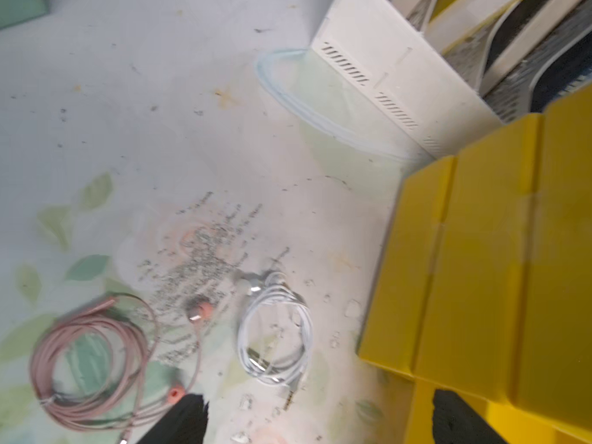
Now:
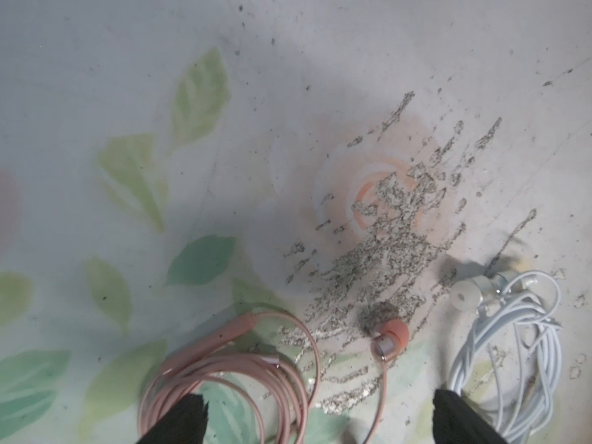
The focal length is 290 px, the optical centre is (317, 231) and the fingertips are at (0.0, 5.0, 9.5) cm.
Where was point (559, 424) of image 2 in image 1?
[330, 380]
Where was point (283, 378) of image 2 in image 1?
[132, 336]
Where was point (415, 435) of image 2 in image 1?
[226, 384]
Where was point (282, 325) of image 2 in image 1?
[135, 305]
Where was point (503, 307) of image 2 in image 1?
[262, 290]
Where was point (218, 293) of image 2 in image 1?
[96, 285]
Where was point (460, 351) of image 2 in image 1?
[242, 320]
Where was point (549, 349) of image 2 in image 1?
[305, 322]
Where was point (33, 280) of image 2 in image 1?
out of view
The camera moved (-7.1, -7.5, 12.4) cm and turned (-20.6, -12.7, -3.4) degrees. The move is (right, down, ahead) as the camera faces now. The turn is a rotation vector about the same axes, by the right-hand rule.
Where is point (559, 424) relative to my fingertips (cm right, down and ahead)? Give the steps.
Same point in image 1: (330, 380)
Lens distortion: small
With the camera's turn undone = (330, 380) rotated by (20.6, 12.7, 3.4) degrees = (386, 269)
Parallax in x = 386 - 559 = -173 px
Pixels from centre = 386 - 317 = 69 px
Depth = (focal length * move right - pixels from centre * move ahead) / parallax = (290 * (-7.1) - 69 * 12.4) / (-173) = (-2059 - 855.6) / (-173) = -2914.6 / (-173) = 16.8 cm
Right of the camera ≈ 14.1 cm
Down from the camera ≈ 10.4 cm
Offset = (right, down, depth) - fingertips = (14.1, 10.4, 16.8) - (0.0, 5.0, 9.5) = (14.1, 5.4, 7.3) cm
Between the fingers? no
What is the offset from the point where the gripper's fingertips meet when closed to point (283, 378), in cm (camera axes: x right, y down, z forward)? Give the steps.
Same point in image 1: (132, 336)
Lens distortion: small
With the camera's turn undone = (132, 336) rotated by (20.6, 12.7, 3.4) degrees = (217, 215)
Parallax in y = 215 - 378 = -163 px
Pixels from centre = 215 - 231 = -16 px
Depth = (focal length * move down - pixels from centre * move ahead) / parallax = (290 * (-7.5) - (-16) * 12.4) / (-163) = (-2175 - (-198.4)) / (-163) = -1976.6 / (-163) = 12.1 cm
Right of the camera ≈ -1.4 cm
Down from the camera ≈ 5.7 cm
Offset = (right, down, depth) - fingertips = (-1.4, 5.7, 12.1) - (0.0, 5.0, 9.5) = (-1.4, 0.7, 2.6) cm
Between the fingers? no
